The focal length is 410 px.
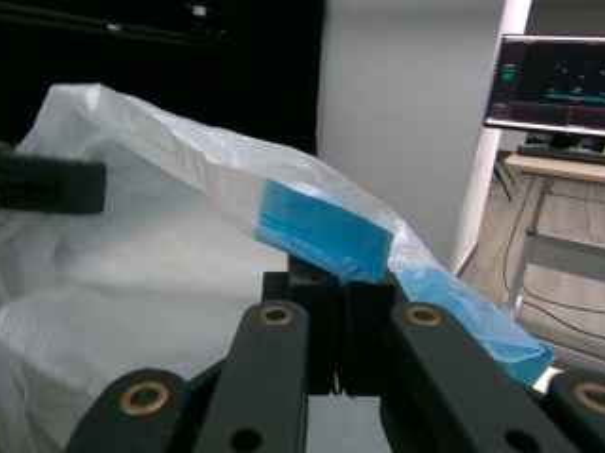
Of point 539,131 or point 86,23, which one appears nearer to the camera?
point 86,23

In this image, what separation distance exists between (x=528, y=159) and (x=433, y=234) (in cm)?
51.2

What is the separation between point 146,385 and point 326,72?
1.984 meters

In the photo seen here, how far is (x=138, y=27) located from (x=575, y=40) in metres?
1.501

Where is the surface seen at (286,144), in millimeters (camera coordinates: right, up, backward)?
(-63, 318, -1589)

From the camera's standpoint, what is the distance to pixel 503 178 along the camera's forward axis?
442.4 cm

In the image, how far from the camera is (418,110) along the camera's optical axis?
1750 mm

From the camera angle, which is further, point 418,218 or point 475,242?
point 475,242

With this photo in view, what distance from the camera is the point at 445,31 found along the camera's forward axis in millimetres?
1624

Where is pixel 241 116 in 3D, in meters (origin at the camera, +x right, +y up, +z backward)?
(-0.237, 0.426, -1.576)

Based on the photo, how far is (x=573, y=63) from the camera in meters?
1.524

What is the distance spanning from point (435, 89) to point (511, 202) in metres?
2.362

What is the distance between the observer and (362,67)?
1.811m

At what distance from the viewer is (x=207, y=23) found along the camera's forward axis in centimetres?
141.9

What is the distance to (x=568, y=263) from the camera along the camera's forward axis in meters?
1.713

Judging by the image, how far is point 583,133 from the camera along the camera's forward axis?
1574 millimetres

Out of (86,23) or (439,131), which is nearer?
(86,23)
